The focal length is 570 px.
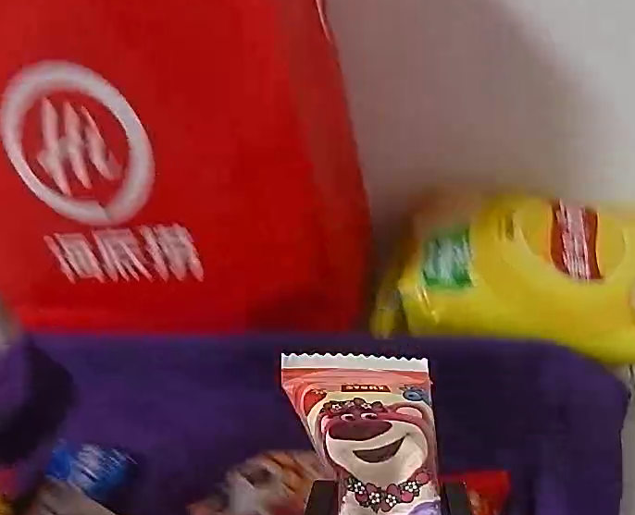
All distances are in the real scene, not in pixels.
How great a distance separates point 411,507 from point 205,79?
0.17 meters

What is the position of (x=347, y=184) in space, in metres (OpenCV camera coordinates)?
(0.015, -0.039, 0.302)

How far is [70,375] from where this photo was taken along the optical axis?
1.089 ft

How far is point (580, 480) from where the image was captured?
20.4 cm

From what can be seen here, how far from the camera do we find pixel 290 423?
28.2 centimetres

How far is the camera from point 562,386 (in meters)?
0.24

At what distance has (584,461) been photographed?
0.21 m

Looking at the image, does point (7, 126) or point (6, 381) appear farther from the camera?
point (6, 381)

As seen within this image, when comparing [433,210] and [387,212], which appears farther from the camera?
[387,212]

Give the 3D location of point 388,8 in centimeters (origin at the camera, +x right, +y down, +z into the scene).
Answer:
(3.4, -13.7, 29.0)

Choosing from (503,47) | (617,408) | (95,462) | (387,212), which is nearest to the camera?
(617,408)

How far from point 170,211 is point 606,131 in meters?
0.25

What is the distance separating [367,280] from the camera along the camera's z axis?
1.067ft

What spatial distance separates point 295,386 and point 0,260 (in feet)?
0.84

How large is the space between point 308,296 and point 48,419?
0.18m

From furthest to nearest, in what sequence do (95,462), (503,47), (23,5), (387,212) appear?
1. (387,212)
2. (503,47)
3. (95,462)
4. (23,5)

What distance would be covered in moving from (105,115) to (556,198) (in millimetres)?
267

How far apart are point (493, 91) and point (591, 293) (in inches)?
5.02

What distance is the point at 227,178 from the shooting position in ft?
0.79

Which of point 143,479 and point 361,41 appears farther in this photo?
point 361,41

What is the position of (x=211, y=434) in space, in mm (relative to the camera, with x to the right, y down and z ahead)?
(-57, 91, 288)

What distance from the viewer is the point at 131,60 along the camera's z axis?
8.32 inches

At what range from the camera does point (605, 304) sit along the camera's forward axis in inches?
10.54
